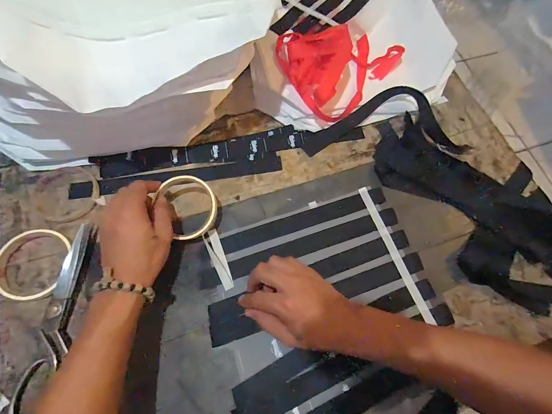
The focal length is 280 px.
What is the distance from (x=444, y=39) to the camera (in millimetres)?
465

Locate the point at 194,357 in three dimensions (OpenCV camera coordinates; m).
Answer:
(-0.098, 0.181, 0.334)

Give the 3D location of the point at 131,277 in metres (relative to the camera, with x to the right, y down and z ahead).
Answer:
(-0.154, 0.075, 0.296)

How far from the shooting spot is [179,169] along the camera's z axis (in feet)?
1.409

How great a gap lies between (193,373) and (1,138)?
0.415 meters

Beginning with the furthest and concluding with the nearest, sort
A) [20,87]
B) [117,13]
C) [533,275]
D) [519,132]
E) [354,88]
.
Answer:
1. [519,132]
2. [354,88]
3. [533,275]
4. [117,13]
5. [20,87]

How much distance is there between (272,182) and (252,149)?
0.220 feet

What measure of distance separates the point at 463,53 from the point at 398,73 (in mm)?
791

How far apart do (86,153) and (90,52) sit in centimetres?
15.0

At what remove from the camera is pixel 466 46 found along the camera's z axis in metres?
1.003

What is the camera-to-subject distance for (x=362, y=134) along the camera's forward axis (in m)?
0.466

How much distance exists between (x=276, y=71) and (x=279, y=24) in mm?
115

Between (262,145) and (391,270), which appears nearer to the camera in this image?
(391,270)

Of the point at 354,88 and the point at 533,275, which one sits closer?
the point at 533,275

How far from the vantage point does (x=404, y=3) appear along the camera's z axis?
0.495 meters

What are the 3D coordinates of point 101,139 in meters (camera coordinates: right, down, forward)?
(-0.253, -0.099, 0.404)

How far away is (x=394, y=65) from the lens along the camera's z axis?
1.568ft

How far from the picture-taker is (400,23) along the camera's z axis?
493mm

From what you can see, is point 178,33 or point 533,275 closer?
point 178,33

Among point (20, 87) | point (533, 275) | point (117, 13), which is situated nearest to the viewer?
point (20, 87)

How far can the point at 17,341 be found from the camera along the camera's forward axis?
12.86 inches

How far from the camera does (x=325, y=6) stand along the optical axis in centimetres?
50.8

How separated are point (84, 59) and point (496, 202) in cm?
57.4
